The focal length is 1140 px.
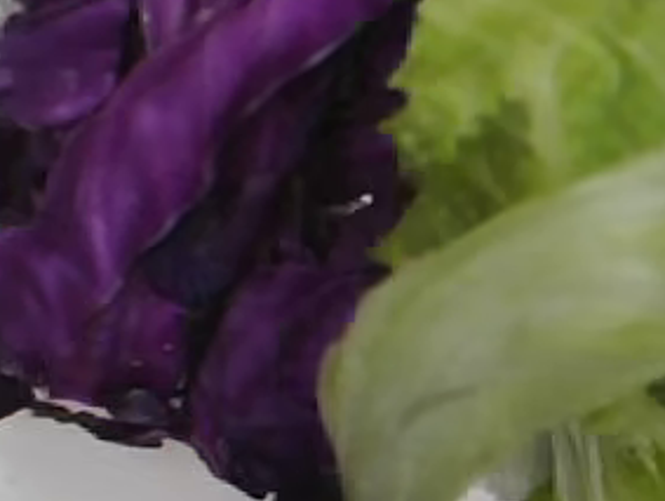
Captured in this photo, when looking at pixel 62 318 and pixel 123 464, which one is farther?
pixel 123 464

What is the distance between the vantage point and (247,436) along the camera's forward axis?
0.686ft

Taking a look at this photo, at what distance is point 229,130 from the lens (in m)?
0.20

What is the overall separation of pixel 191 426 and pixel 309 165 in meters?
0.05

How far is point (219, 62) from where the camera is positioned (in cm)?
19.5

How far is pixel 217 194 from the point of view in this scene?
0.657 feet

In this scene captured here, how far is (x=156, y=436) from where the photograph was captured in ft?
0.72

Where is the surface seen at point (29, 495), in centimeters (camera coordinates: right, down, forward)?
(-6.6, 5.4, 25.4)

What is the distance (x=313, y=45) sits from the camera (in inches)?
7.59

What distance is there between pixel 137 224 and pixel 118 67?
0.03 m

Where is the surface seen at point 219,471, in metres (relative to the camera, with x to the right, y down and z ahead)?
(-0.021, 0.041, 0.212)

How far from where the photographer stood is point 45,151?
0.677 ft

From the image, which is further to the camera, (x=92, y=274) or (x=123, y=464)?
(x=123, y=464)

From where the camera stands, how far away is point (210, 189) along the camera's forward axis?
199 mm

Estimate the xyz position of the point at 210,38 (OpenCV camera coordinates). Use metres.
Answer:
(-0.021, -0.036, 0.196)

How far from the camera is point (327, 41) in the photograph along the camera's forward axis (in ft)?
0.63

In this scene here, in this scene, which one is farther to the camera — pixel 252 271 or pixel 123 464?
pixel 123 464

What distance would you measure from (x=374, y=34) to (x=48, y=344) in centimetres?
8.1

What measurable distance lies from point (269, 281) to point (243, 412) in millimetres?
24

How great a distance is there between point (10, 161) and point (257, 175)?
4.8 cm

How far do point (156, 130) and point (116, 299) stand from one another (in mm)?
31
